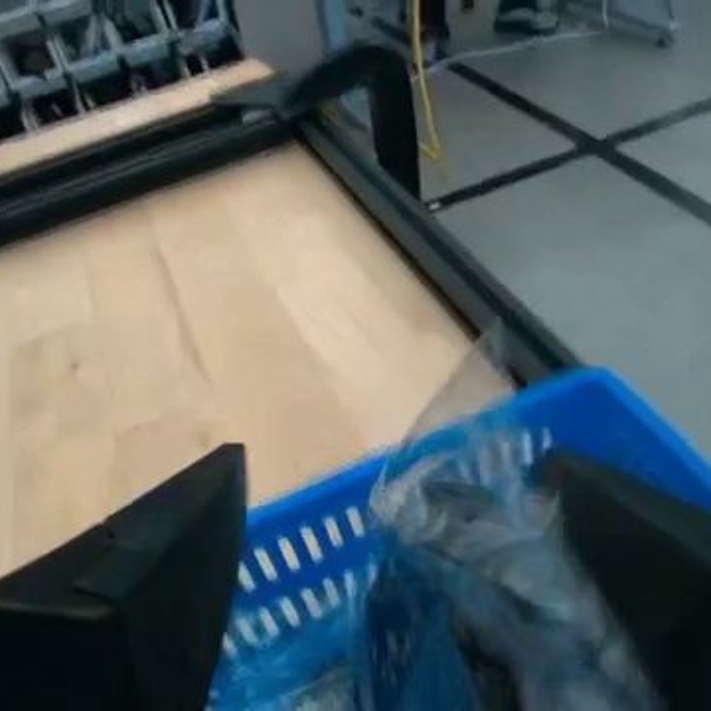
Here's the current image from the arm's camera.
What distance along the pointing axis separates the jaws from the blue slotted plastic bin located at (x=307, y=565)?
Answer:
The blue slotted plastic bin located at (x=307, y=565): 0.045 metres.
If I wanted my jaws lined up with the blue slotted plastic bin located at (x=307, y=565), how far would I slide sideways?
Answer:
Just about 0.015 metres left.
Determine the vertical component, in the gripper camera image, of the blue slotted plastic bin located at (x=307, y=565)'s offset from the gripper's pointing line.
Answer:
Should be 0.055 metres down.
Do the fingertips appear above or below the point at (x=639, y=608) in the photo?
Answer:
In the photo, the fingertips are above the point at (x=639, y=608).
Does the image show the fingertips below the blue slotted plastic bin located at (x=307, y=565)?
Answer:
No.
